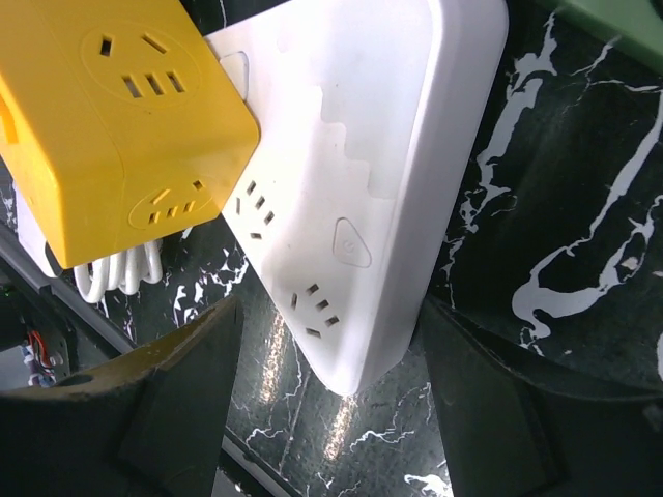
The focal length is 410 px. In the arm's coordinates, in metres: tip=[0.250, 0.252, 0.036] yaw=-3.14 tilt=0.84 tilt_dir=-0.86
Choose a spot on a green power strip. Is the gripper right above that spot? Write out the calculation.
Green power strip: at (632, 23)
Spot straight below the gripper: (330, 305)
Gap right in the picture ≈ 0.078 m
Gap up in the picture ≈ 0.086 m
Picture right, in the arm's axes = (cos(yaw), sin(yaw)) = (cos(-3.14), sin(-3.14)) = (-1.000, -0.002)
Picture up, in the arm's axes = (-sin(yaw), cos(yaw)) = (0.002, -1.000)
Move = gap right × picture right + gap up × picture up = 0.078 × (-1.000, -0.002) + 0.086 × (0.002, -1.000) = (-0.078, -0.086) m
Goal = tip + move = (0.250, 0.252) + (-0.078, -0.086) = (0.172, 0.166) m
Distance to move = √((-0.078)² + (-0.086)²) = 0.116 m
Lined up (within 0.02 m)? 0.116 ≥ 0.02, so no
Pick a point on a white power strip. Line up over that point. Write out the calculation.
White power strip: at (365, 92)
Spot straight below the gripper: (330, 305)
Gap right in the picture ≈ 0.023 m
Gap up in the picture ≈ 0.071 m
Picture right, in the arm's axes = (cos(yaw), sin(yaw)) = (cos(-3.14), sin(-3.14)) = (-1.000, -0.002)
Picture up, in the arm's axes = (-sin(yaw), cos(yaw)) = (0.002, -1.000)
Move = gap right × picture right + gap up × picture up = 0.023 × (-1.000, -0.002) + 0.071 × (0.002, -1.000) = (-0.023, -0.071) m
Goal = tip + move = (0.250, 0.252) + (-0.023, -0.071) = (0.227, 0.181) m
Distance to move = √((-0.023)² + (-0.071)²) = 0.075 m
Lined up before moving (within 0.02 m)? 0.075 ≥ 0.02, so no
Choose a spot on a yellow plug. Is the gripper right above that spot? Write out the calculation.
Yellow plug: at (130, 134)
Spot straight below the gripper: (330, 305)
Gap right in the picture ≈ -0.035 m
Gap up in the picture ≈ 0.061 m
Picture right, in the arm's axes = (cos(yaw), sin(yaw)) = (cos(-3.14), sin(-3.14)) = (-1.000, -0.002)
Picture up, in the arm's axes = (-sin(yaw), cos(yaw)) = (0.002, -1.000)
Move = gap right × picture right + gap up × picture up = -0.035 × (-1.000, -0.002) + 0.061 × (0.002, -1.000) = (0.035, -0.061) m
Goal = tip + move = (0.250, 0.252) + (0.035, -0.061) = (0.285, 0.191) m
Distance to move = √(0.035² + (-0.061)²) = 0.070 m
Lined up (within 0.02 m)? 0.070 ≥ 0.02, so no
